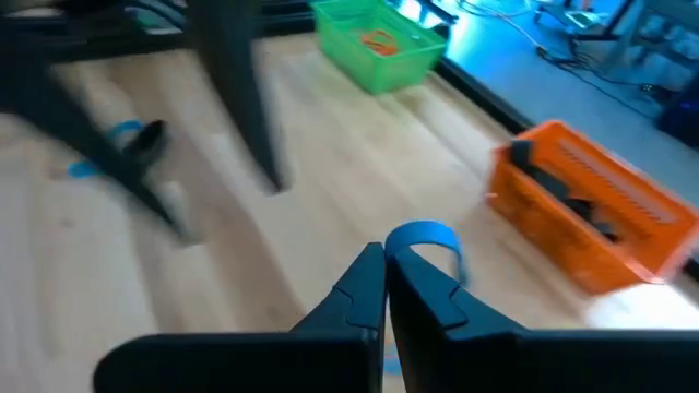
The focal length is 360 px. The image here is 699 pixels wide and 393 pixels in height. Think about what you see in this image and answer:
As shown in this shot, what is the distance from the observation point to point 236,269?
0.851 ft

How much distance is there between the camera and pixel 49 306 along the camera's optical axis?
0.730ft

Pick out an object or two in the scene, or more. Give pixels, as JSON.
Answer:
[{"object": "blue rubber band", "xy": [424, 237]}]

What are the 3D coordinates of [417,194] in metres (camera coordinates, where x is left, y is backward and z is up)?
(-0.058, -0.338, 0.001)

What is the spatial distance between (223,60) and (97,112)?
32.5 centimetres

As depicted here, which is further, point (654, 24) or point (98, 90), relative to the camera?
point (654, 24)

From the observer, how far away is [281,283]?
258mm

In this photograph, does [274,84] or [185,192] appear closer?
[185,192]

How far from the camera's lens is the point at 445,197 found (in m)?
0.342

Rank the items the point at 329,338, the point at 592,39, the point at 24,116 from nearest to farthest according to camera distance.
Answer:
the point at 329,338
the point at 24,116
the point at 592,39

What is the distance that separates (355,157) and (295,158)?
6.0 centimetres

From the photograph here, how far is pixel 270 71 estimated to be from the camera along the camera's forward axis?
44.0 centimetres

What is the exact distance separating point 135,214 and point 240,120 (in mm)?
222

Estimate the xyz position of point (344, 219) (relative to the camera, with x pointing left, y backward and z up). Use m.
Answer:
(0.010, -0.305, -0.021)

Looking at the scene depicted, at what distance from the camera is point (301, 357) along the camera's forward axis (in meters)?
0.034

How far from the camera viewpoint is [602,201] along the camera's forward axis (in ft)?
1.126

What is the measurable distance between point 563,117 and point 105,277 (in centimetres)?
243.1

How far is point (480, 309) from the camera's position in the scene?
0.213 feet
